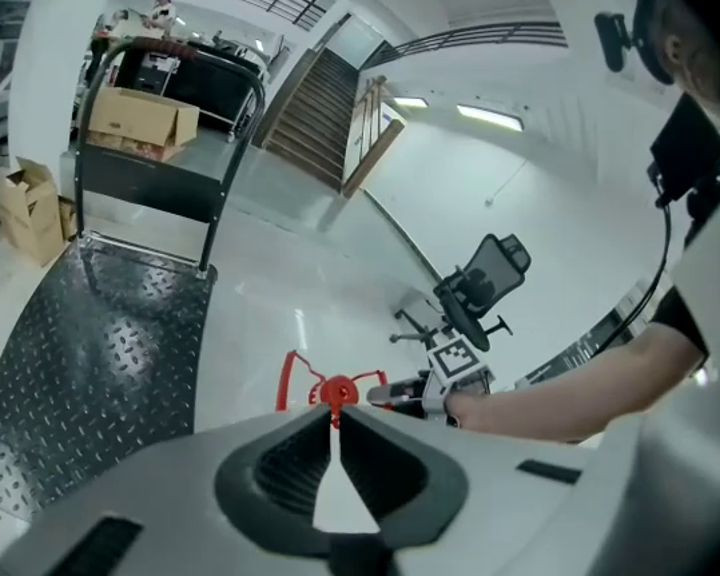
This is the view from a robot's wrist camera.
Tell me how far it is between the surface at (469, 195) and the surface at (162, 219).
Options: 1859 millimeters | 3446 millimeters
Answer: 3446 millimeters
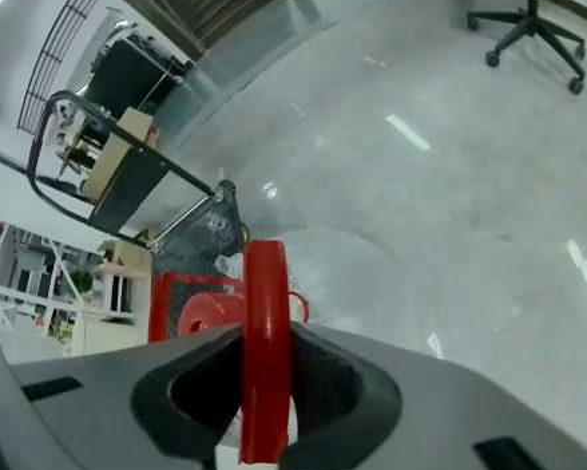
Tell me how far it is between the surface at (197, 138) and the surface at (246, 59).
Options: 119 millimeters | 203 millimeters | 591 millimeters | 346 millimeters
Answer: 591 millimeters
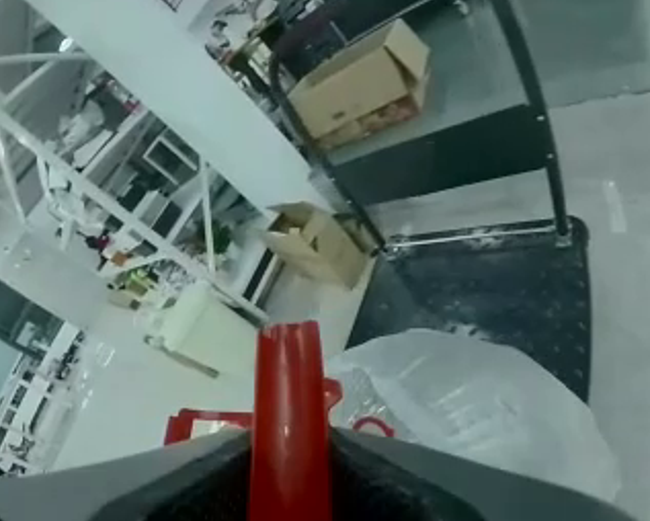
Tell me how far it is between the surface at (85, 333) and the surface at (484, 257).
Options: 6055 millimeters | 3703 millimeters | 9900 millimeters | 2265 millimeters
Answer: 6055 millimeters
